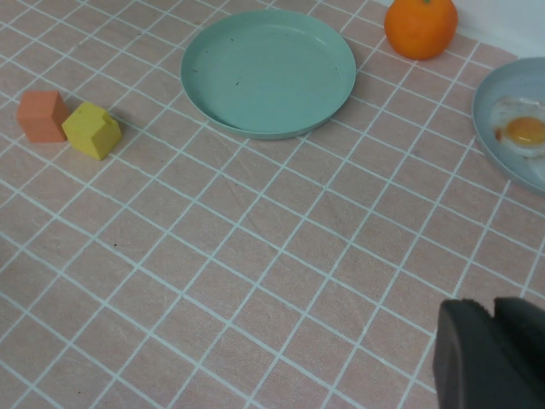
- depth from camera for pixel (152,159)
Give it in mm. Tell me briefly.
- I'd estimate 518 millimeters.
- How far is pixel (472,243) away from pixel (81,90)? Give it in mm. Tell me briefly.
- Roughly 436 millimeters.
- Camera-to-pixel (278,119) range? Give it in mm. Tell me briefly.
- Roughly 543 millimeters from the viewpoint.
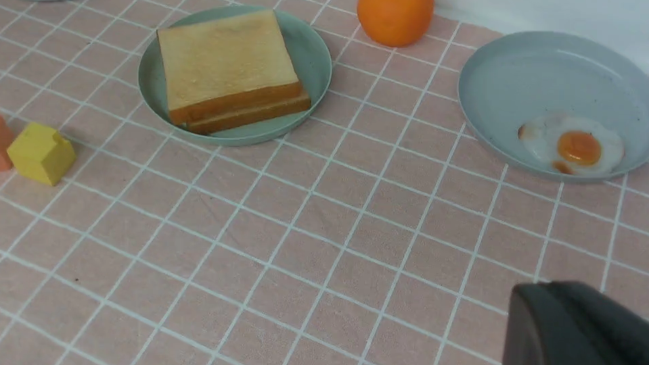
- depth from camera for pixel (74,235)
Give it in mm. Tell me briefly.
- I'd estimate 502 millimeters.
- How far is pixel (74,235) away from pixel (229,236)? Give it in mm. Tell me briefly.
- Roughly 128 millimeters.
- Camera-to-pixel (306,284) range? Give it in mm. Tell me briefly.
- Roughly 478 millimeters from the viewpoint.
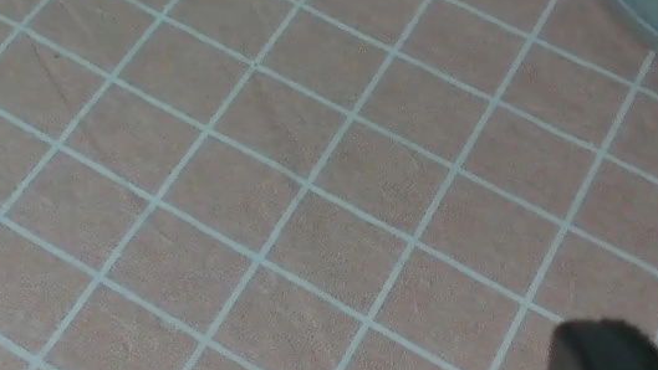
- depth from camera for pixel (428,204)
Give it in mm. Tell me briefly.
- I'd estimate 468 millimeters.
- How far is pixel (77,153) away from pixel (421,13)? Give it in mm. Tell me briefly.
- Roughly 170 millimeters.
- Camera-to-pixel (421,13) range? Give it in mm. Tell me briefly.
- Roughly 518 millimeters from the viewpoint.
